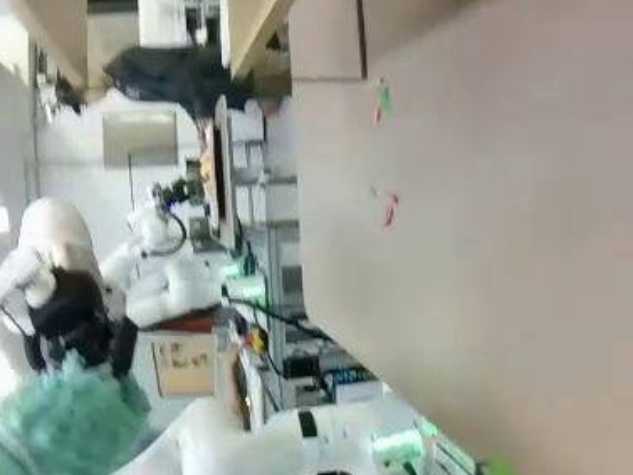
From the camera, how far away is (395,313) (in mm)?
776

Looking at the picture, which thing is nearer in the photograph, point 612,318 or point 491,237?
point 612,318

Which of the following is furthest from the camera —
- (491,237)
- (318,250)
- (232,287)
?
(232,287)

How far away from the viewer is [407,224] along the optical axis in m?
0.72

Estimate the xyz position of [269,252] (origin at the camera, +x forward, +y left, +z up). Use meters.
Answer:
(2.455, 0.188, -0.059)

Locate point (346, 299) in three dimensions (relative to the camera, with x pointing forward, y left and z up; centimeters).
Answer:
(95.5, -4.8, -9.7)

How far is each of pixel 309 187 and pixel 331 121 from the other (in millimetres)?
189

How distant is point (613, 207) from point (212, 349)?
10.634 feet

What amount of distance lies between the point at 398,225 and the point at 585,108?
0.38m

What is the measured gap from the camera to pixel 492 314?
562 millimetres

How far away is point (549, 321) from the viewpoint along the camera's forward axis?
18.28 inches

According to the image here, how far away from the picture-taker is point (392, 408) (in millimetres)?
929

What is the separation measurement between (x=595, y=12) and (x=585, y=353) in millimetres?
240

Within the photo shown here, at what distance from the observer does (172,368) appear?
3.43 metres

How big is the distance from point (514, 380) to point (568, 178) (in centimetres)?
20.0

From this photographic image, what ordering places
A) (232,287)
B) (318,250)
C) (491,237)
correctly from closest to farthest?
(491,237)
(318,250)
(232,287)

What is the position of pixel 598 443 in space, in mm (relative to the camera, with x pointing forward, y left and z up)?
(393, -207, -144)

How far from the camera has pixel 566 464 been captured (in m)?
0.43

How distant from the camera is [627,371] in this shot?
0.36 metres

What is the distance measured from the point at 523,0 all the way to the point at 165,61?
2269mm

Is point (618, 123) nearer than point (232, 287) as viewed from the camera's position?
Yes

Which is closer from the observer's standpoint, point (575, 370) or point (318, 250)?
point (575, 370)

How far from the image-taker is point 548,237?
459 millimetres
